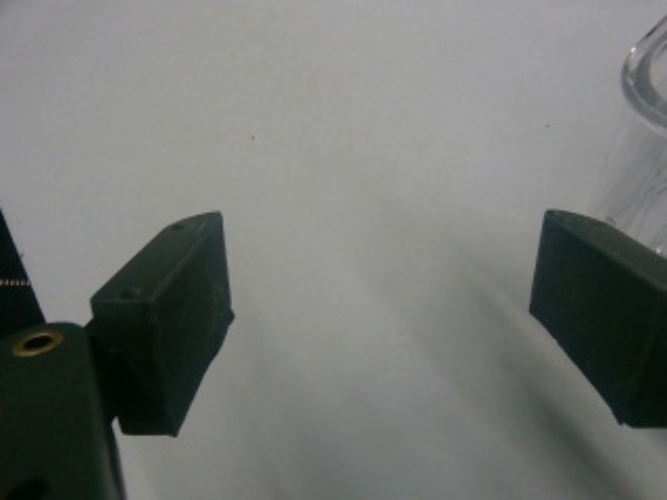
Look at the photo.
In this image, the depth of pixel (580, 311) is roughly 83 mm.
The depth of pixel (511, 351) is 125 mm.
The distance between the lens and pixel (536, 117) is 149 mm.
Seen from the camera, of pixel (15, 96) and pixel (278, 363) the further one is pixel (15, 96).
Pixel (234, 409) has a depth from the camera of 146 mm.
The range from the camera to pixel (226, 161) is 189 mm.
